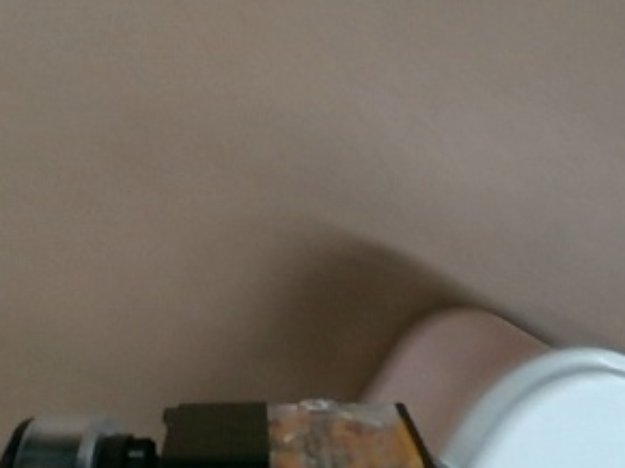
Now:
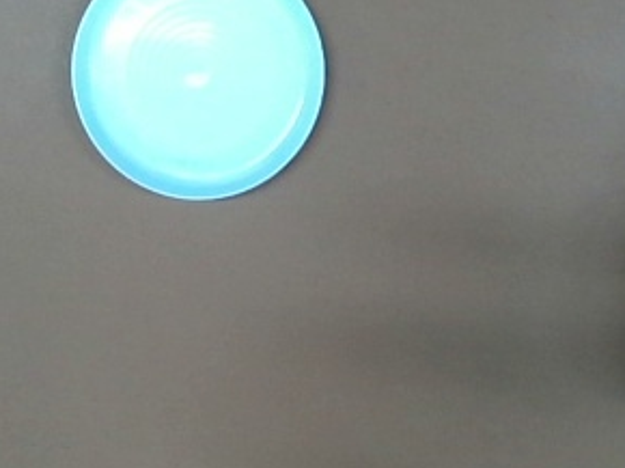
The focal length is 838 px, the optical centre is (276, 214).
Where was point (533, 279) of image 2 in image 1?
[33, 400]
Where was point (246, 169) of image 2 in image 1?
out of view
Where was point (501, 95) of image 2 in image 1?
[44, 158]
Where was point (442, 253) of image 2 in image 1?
out of view
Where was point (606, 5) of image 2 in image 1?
[213, 82]
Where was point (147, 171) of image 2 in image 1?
out of view
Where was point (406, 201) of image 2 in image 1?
out of view
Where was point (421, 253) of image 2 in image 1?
out of view
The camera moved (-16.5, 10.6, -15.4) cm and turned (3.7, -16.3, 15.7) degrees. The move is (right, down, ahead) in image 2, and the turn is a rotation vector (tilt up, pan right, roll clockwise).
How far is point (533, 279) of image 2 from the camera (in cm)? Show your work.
In image 1: (33, 400)
Lens distortion: small
Corrected for the turn = (33, 400) rotated by (-3.7, 16.3, -15.7) degrees = (338, 477)
Parallax in y = 477 - 279 = 198 px
Pixels from centre = 477 - 214 = 263 px
Depth = (focal length * move down - pixels from centre * move ahead) / parallax = (838 * 10.6 - 263 * (-15.4)) / 198 = (8882.8 - (-4050.2)) / 198 = 12933 / 198 = 65.3 cm
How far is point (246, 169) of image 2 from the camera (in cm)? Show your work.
In image 1: out of view, so can't triangulate
Depth by eye: about 63.0 cm
